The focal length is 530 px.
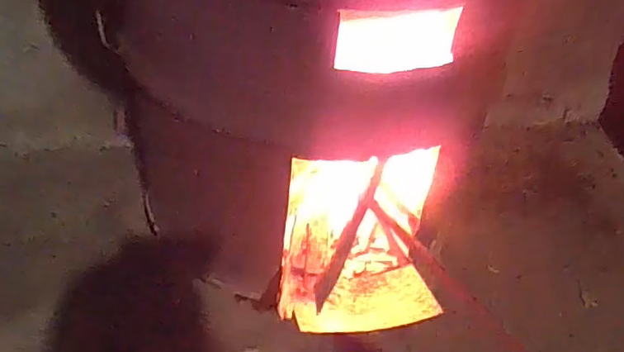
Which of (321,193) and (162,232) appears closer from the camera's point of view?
(321,193)

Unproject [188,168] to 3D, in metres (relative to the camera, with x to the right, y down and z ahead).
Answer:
(-0.259, -0.015, 1.109)

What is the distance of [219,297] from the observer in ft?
3.380

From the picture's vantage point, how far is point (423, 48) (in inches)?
22.10

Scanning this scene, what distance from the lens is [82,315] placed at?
3.217 ft

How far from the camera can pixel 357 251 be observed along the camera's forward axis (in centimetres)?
80.9

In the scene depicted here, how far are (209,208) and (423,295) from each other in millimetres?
526

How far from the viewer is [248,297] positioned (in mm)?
1038

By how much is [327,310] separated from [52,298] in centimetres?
60.8

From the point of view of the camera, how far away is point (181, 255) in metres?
1.068

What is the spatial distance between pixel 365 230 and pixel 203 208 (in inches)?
15.80

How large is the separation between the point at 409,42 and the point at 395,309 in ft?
1.136

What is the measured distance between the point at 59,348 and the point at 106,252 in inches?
7.72

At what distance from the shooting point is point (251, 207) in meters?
1.079

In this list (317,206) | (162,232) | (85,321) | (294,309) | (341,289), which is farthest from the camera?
(162,232)

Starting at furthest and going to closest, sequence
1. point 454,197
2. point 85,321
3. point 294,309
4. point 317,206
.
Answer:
point 454,197 → point 85,321 → point 317,206 → point 294,309

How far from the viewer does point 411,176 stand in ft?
2.496

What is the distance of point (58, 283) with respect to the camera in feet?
3.369

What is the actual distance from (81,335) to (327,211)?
519 millimetres

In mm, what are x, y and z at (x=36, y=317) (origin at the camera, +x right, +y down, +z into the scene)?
(-509, 262, 977)

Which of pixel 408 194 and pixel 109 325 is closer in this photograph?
pixel 408 194

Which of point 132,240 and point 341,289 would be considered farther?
point 132,240

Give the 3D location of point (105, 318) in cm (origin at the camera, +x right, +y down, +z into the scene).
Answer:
(-38.3, 26.4, 97.8)
